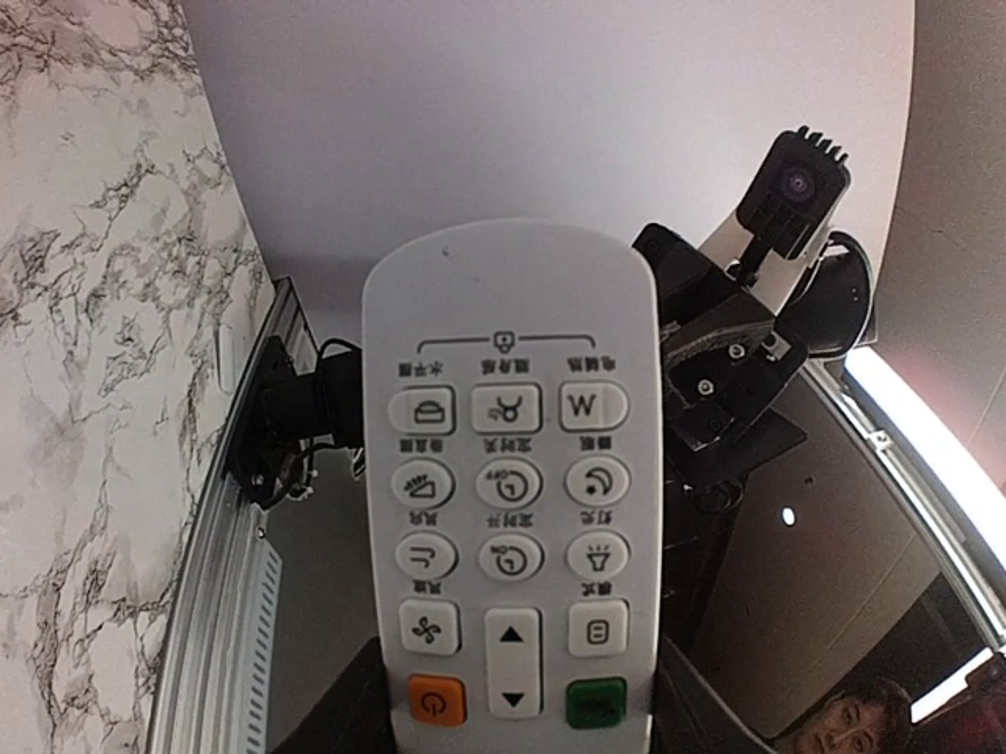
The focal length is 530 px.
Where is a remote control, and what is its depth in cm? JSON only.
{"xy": [511, 357], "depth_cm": 7.7}
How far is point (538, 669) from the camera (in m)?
0.07
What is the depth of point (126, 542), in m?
0.25
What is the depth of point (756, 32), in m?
0.50
